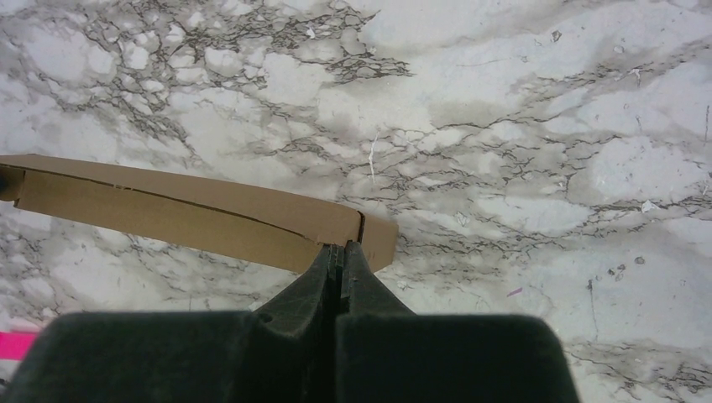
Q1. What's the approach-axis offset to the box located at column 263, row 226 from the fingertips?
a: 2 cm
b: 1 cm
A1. a

